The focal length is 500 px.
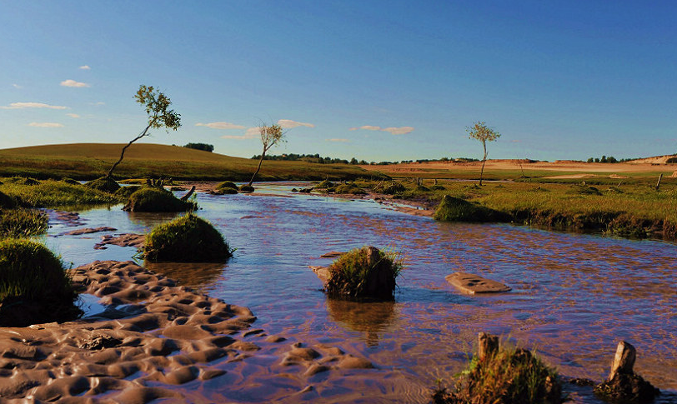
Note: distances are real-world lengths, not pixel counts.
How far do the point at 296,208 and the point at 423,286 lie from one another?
2638 cm

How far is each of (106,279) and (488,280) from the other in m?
9.68

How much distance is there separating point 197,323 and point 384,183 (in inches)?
2405

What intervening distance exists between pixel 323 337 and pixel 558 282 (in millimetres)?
8253

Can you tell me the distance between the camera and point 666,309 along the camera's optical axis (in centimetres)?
1135

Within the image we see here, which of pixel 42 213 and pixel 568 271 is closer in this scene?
pixel 568 271

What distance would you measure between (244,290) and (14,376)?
617 centimetres

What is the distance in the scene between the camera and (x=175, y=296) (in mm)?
10440

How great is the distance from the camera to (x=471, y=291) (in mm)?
12441

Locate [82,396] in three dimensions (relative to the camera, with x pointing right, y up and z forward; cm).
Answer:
(-300, -228, 568)

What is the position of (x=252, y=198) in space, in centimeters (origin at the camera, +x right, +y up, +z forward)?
(-845, 30, 4871)

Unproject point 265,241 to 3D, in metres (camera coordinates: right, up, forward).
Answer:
(-3.01, -1.66, 20.46)

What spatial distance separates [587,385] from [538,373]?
7.24 feet

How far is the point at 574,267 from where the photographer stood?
16342mm

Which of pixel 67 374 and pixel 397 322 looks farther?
pixel 397 322

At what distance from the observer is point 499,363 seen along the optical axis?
5285 mm

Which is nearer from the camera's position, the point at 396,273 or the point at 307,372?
the point at 307,372

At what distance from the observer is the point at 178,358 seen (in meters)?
7.05

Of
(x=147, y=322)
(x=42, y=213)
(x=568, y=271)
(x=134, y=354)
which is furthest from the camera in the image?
(x=42, y=213)

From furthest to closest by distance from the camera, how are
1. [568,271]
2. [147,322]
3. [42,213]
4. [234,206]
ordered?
[234,206] > [42,213] > [568,271] > [147,322]

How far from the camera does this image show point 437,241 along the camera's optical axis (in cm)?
2184

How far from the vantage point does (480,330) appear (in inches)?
365

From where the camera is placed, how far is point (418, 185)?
209 feet
